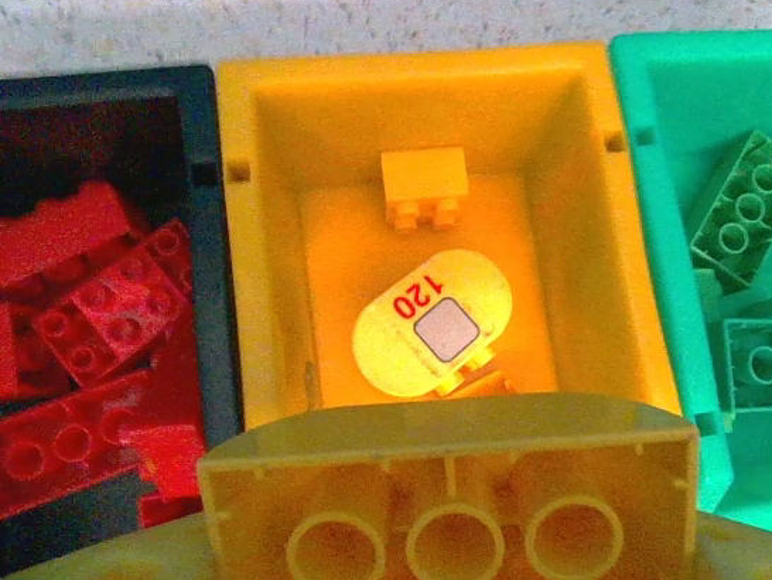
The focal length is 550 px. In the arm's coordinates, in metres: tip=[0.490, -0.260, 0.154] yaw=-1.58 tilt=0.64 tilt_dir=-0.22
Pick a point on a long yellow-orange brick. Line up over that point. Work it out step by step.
Long yellow-orange brick: at (453, 461)
Going straight down, the gripper lands at: (459, 535)
Offset right in the picture ≈ -0.004 m
Offset up in the picture ≈ 0.014 m
Picture right, in the arm's axes = (cos(yaw), sin(yaw)) = (cos(-1.58), sin(-1.58)) = (-0.009, -1.000)
Picture up, in the arm's axes = (-sin(yaw), cos(yaw)) = (1.000, -0.009)
Move = offset right × picture right + offset up × picture up = -0.004 × (-0.009, -1.000) + 0.014 × (1.000, -0.009) = (0.014, 0.004) m
Target = tip + move = (0.490, -0.260) + (0.014, 0.004) = (0.504, -0.256) m
Distance to move = √(0.014² + 0.004²) = 0.015 m
Lined up before the move (within 0.02 m)? 0.015 < 0.02, so yes
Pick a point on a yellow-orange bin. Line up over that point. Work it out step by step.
Yellow-orange bin: at (424, 62)
Going straight down, the gripper lands at: (459, 535)
Offset right in the picture ≈ -0.002 m
Offset up in the picture ≈ 0.126 m
Picture right, in the arm's axes = (cos(yaw), sin(yaw)) = (cos(-1.58), sin(-1.58)) = (-0.009, -1.000)
Picture up, in the arm's axes = (-sin(yaw), cos(yaw)) = (1.000, -0.009)
Move = offset right × picture right + offset up × picture up = -0.002 × (-0.009, -1.000) + 0.126 × (1.000, -0.009) = (0.126, 0.001) m
Target = tip + move = (0.490, -0.260) + (0.126, 0.001) = (0.616, -0.259) m
Distance to move = √(0.126² + 0.001²) = 0.126 m
Lined up before the move (within 0.02 m)? 0.126 ≥ 0.02, so no
